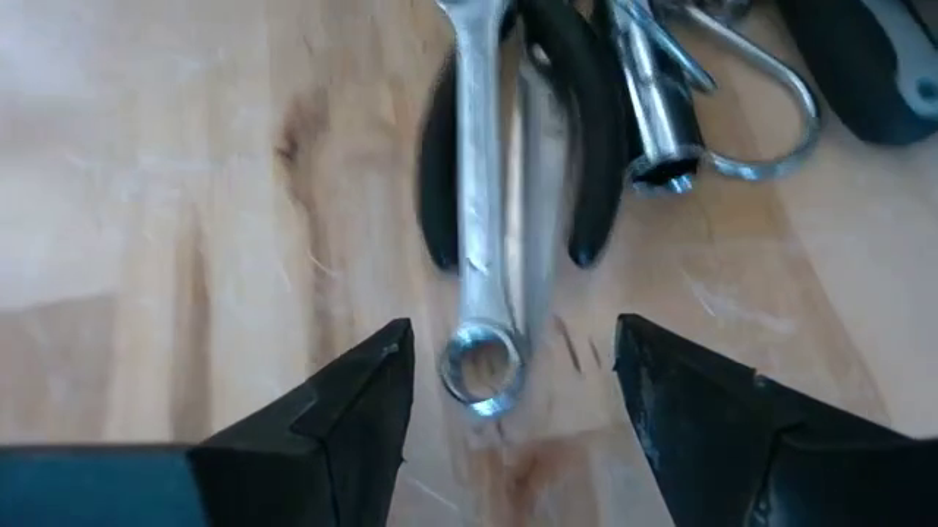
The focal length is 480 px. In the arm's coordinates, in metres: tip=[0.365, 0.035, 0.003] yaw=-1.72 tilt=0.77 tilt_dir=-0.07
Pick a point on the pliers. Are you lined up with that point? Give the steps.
Pliers: at (588, 81)
Where the gripper would land, going straight down: (512, 344)
Offset right in the picture ≈ 0.020 m
Offset up in the picture ≈ 0.062 m
Picture right, in the arm's axes = (cos(yaw), sin(yaw)) = (cos(-1.72), sin(-1.72)) = (-0.149, -0.989)
Picture up, in the arm's axes = (-sin(yaw), cos(yaw)) = (0.989, -0.149)
Move = offset right × picture right + offset up × picture up = 0.020 × (-0.149, -0.989) + 0.062 × (0.989, -0.149) = (0.058, -0.029) m
Goal = tip + move = (0.365, 0.035) + (0.058, -0.029) = (0.423, 0.006) m
Length of the move = √(0.058² + (-0.029)²) = 0.065 m
Lined up (within 0.02 m)? 0.065 ≥ 0.02, so no
